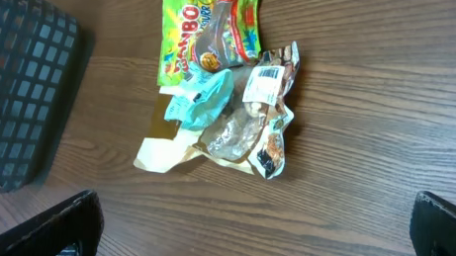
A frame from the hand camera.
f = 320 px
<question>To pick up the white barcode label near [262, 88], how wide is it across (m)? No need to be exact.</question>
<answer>approx. 0.04 metres</answer>
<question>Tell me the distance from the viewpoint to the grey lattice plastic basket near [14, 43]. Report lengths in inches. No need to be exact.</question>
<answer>approx. 21 inches</answer>
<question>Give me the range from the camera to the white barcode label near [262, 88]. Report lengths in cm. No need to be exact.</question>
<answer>approx. 35 centimetres</answer>
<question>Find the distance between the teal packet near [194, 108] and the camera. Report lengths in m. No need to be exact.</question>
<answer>approx. 0.31 metres</answer>
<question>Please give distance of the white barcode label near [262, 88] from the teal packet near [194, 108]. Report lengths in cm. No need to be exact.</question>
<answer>approx. 8 centimetres</answer>
